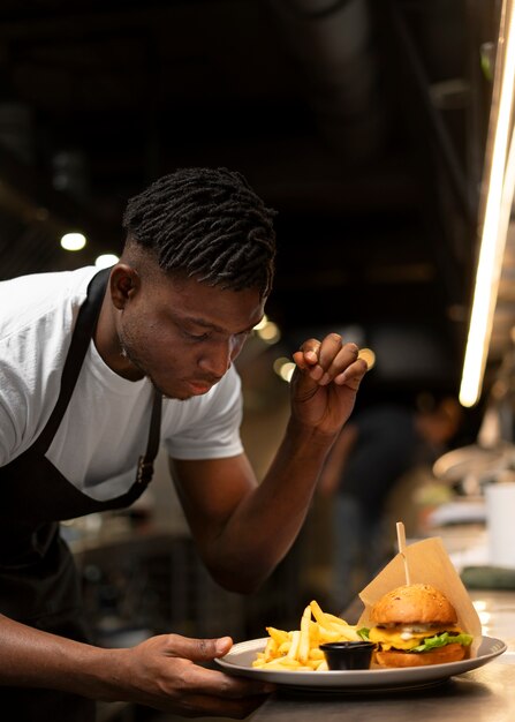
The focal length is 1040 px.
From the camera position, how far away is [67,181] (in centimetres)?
568

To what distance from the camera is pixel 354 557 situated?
305 inches

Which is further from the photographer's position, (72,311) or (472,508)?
(472,508)

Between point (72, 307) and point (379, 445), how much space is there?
243 inches

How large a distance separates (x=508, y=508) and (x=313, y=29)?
207 cm

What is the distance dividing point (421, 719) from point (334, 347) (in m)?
0.67

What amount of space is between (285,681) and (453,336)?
927cm

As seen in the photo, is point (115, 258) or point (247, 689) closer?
point (247, 689)

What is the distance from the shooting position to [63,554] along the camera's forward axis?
2299 mm

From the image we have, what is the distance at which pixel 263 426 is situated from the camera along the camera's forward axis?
12.2 meters

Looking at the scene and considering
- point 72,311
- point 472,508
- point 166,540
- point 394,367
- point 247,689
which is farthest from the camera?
point 394,367

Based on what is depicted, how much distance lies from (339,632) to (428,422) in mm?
7375

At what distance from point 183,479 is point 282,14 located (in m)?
2.10

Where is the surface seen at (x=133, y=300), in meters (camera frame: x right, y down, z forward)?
(-0.20, -0.10, 1.69)

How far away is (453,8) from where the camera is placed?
15.2 ft

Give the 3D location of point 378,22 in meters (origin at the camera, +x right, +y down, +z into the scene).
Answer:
(0.45, -1.26, 3.88)

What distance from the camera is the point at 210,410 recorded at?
217cm

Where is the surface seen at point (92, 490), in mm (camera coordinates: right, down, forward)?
(-319, 251, 2025)

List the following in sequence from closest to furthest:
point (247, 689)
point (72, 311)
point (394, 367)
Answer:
1. point (247, 689)
2. point (72, 311)
3. point (394, 367)

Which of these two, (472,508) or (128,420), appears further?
(472,508)

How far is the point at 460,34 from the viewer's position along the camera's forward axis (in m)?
4.83

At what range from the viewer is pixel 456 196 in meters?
4.70

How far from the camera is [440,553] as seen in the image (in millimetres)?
1558
